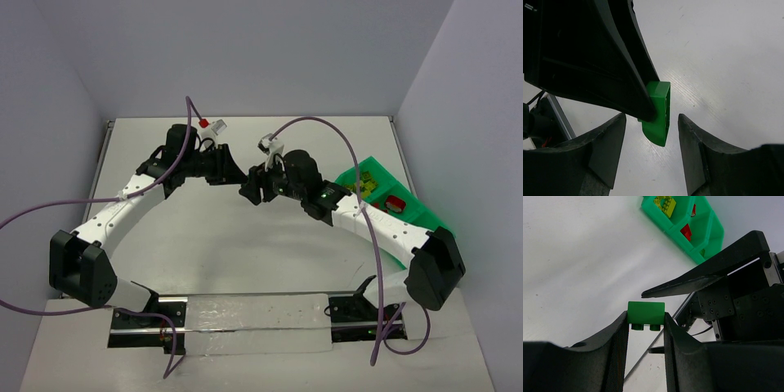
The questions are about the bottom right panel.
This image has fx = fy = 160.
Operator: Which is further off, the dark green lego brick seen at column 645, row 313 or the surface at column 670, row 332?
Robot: The dark green lego brick seen at column 645, row 313.
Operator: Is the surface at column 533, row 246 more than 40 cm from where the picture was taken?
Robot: No.
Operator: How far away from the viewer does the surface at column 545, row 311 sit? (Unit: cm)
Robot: Roughly 28.0 cm.
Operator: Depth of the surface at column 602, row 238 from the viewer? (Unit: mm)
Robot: Roughly 354 mm.
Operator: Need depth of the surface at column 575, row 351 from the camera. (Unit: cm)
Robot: Roughly 3.3 cm.
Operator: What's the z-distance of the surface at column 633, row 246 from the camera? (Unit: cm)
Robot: Roughly 41.5 cm.
